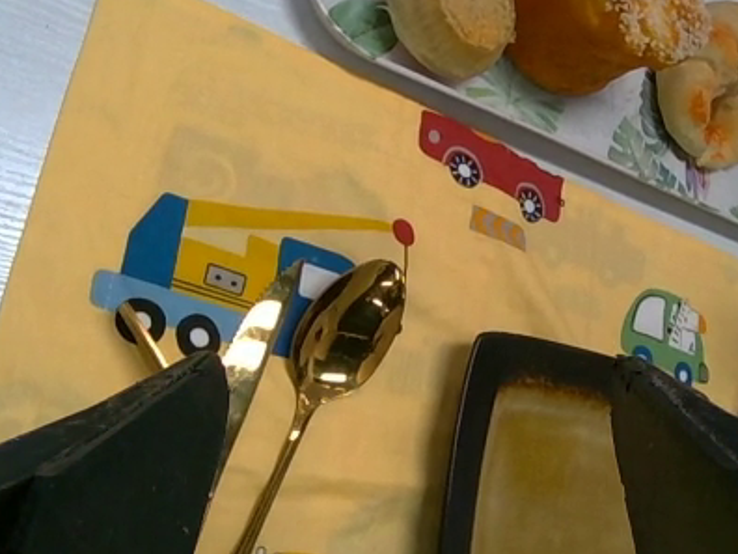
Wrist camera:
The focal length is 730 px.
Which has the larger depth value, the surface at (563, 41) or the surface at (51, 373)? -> the surface at (563, 41)
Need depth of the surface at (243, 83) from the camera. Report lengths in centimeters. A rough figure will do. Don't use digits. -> thirty-three centimetres
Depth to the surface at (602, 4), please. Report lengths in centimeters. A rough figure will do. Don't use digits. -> thirty-four centimetres
